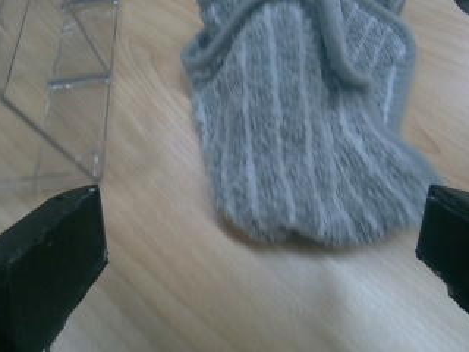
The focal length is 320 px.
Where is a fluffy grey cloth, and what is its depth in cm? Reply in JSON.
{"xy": [298, 65], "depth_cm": 18.0}
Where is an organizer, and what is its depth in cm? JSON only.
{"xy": [18, 55], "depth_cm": 23.4}
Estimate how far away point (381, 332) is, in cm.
14.3
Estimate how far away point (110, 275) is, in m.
0.163
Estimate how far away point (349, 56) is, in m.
0.200
